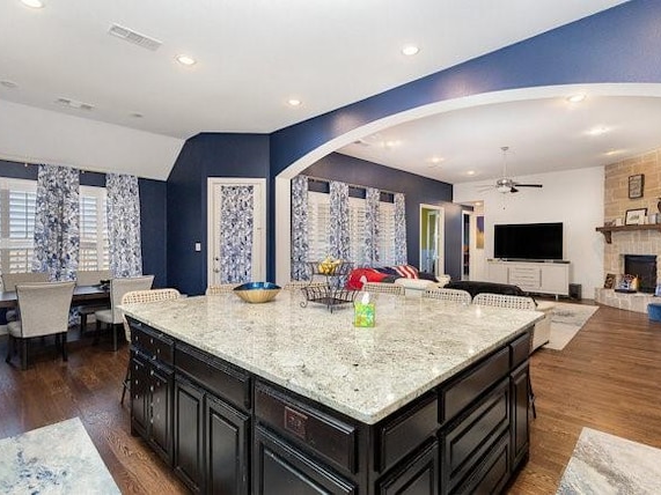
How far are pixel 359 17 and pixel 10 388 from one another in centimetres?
447

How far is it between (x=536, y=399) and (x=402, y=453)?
2.60 metres

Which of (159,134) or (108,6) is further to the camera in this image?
(159,134)

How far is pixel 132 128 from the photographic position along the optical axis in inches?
218

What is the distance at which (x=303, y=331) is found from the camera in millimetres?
1889

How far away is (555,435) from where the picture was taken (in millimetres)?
2545

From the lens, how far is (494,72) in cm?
314

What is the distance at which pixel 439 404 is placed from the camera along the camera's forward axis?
1.34 metres

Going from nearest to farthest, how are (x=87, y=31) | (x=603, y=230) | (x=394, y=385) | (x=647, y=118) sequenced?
(x=394, y=385) → (x=87, y=31) → (x=647, y=118) → (x=603, y=230)

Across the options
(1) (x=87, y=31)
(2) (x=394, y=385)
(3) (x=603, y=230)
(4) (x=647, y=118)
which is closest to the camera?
(2) (x=394, y=385)

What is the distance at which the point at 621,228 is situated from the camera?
282 inches

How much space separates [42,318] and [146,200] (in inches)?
123

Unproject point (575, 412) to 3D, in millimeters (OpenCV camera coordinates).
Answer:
(1991, 1338, 2873)

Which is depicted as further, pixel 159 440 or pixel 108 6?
pixel 108 6

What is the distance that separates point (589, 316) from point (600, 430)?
15.1 feet

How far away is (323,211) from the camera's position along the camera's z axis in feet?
22.1

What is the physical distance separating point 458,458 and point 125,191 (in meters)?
6.57

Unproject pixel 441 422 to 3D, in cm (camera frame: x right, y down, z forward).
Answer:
(42, 67, 136)

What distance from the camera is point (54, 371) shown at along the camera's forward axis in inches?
152

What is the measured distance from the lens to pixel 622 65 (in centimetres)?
251

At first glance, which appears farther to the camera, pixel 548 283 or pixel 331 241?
pixel 548 283

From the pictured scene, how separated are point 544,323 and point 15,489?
16.0ft

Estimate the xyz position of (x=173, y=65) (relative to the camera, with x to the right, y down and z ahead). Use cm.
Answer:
(-151, -176, 352)
